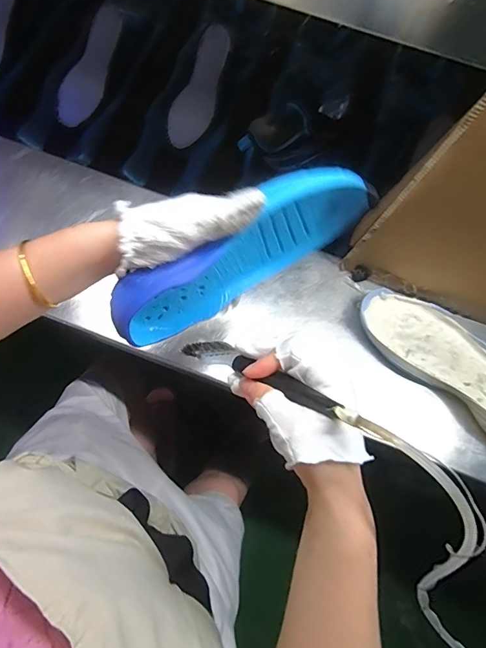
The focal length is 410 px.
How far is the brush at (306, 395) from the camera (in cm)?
31.3
